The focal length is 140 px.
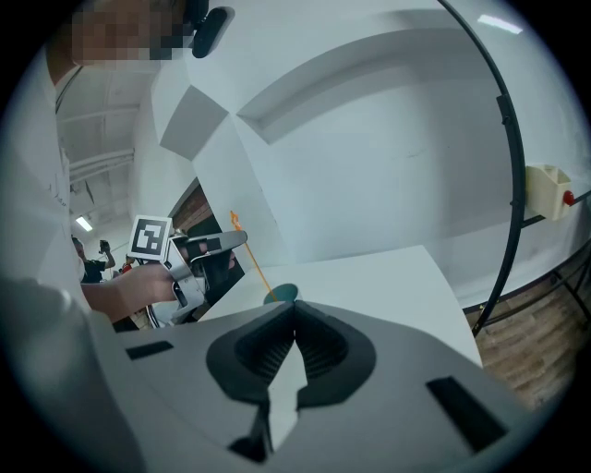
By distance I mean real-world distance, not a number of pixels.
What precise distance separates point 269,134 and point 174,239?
2.157 ft

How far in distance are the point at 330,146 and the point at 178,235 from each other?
59.5 centimetres

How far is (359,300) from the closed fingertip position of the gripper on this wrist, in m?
0.282

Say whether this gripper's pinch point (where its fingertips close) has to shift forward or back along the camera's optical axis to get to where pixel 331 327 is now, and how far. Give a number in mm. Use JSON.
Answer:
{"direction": "back", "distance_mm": 39}

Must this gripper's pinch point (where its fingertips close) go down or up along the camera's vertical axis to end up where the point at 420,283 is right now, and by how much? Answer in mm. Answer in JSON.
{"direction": "down", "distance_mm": 64}

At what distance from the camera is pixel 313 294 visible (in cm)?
39.7

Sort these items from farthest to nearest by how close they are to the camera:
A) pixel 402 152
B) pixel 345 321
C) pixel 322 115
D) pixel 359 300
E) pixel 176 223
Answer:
1. pixel 176 223
2. pixel 322 115
3. pixel 402 152
4. pixel 359 300
5. pixel 345 321

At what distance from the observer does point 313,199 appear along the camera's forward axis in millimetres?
646

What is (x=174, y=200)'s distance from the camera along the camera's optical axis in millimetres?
1001

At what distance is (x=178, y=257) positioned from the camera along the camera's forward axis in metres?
0.161

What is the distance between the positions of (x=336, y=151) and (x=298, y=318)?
1.996 feet

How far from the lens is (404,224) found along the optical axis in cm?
51.6

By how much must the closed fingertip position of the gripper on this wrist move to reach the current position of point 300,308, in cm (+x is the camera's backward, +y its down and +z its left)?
(1.2, 0.0, -1.0)

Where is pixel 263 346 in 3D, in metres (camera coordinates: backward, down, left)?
(-0.067, 0.065, 0.019)

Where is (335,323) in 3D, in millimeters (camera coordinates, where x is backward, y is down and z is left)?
(-71, 51, -23)

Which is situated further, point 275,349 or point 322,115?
point 322,115

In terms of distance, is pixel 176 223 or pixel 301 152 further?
pixel 176 223

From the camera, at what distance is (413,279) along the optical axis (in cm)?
28.3

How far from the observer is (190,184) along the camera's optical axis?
2.647 ft

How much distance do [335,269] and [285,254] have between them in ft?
0.786

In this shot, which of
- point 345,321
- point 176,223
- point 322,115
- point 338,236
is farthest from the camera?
point 176,223

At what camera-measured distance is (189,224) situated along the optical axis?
1.280 metres

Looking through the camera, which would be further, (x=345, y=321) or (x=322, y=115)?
(x=322, y=115)

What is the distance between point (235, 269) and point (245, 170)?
632 mm

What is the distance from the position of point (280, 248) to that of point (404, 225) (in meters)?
0.557

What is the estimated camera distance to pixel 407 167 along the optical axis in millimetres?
424

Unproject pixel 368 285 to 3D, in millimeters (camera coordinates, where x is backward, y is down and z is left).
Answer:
(-336, 136, -195)
